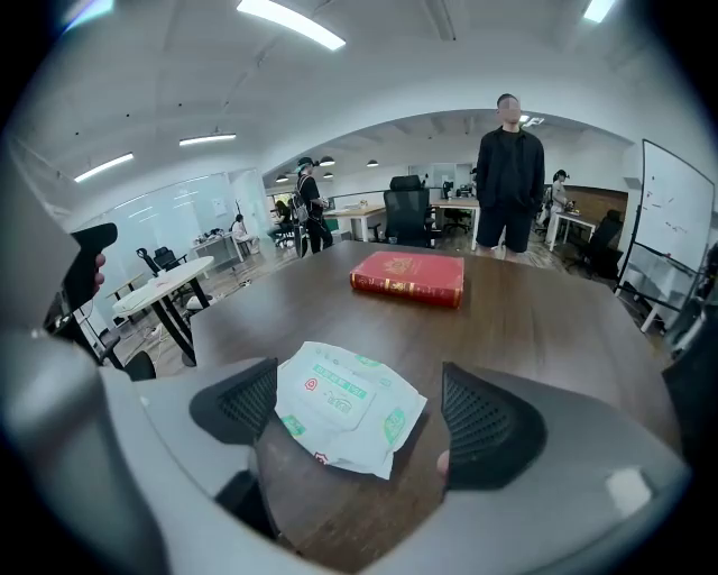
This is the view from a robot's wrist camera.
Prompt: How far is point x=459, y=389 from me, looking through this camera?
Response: Its depth is about 6.5cm.

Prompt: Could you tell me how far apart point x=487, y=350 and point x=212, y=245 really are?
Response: About 521.8cm, straight-line.

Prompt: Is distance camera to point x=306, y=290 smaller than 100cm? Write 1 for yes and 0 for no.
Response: 1

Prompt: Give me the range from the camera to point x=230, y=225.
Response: Maybe 414.7cm.

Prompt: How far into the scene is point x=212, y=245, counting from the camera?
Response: Its depth is about 346.0cm.

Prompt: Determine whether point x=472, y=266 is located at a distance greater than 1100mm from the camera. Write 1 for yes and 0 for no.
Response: 0

